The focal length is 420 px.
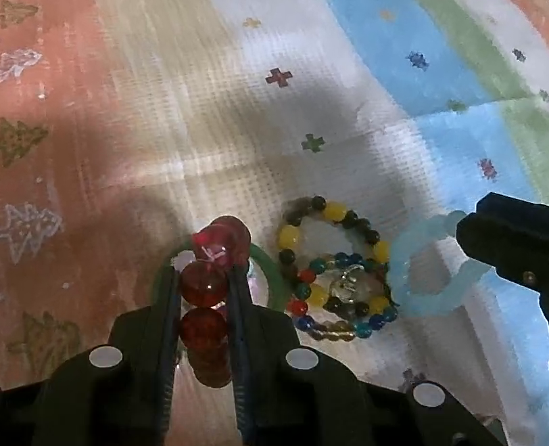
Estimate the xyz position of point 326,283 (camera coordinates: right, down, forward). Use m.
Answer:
(0.031, 0.036, 0.245)

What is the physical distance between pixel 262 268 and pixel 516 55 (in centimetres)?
40.4

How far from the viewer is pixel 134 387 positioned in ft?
0.23

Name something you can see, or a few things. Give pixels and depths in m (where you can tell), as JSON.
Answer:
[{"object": "striped patterned cloth", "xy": [126, 70], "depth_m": 0.268}, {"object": "red bead bracelet", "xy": [203, 284]}, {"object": "yellow-and-dark bead bracelet", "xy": [330, 225]}, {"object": "multicoloured bead bracelet", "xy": [343, 308]}]

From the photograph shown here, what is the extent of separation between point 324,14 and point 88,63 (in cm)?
21.1

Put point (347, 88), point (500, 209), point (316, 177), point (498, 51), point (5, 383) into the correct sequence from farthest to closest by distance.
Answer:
point (498, 51) > point (347, 88) > point (316, 177) > point (5, 383) > point (500, 209)

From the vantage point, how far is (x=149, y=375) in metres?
0.07

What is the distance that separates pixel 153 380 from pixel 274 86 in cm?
25.5

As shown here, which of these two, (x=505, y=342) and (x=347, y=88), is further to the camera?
(x=347, y=88)

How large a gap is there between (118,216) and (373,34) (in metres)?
0.27

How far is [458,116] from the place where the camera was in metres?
0.33

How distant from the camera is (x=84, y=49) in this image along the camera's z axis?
266 millimetres

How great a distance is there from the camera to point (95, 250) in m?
0.22

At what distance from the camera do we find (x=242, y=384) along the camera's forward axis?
7.5 centimetres

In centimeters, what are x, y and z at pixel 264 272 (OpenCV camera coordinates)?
(-0.6, 2.8, 23.9)

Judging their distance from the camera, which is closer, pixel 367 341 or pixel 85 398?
pixel 85 398

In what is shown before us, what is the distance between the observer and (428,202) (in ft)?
0.93

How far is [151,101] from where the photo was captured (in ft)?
0.86
